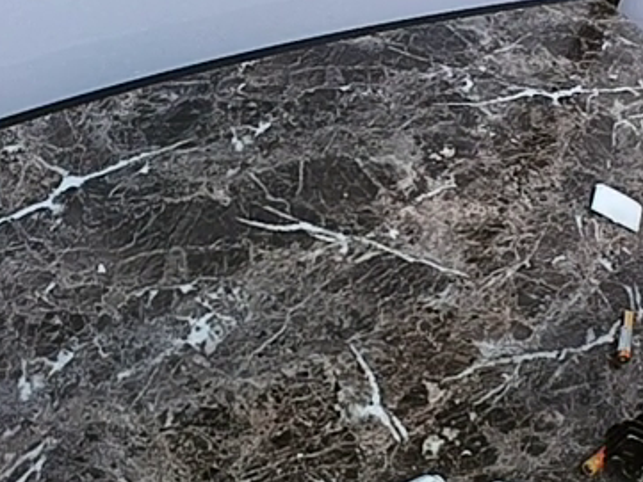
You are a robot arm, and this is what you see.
> Of the point at [374, 294] and the point at [456, 114], which has the smaller depth?
Looks like the point at [374, 294].
> Guess how far the point at [383, 136] is from the lens.
It's roughly 51.3 cm from the lens.
> Need depth of the point at [237, 31] from the camera.
Close to 56.0 cm.
> Estimate the distance from the camera to the point at [257, 219].
About 43.9 cm.
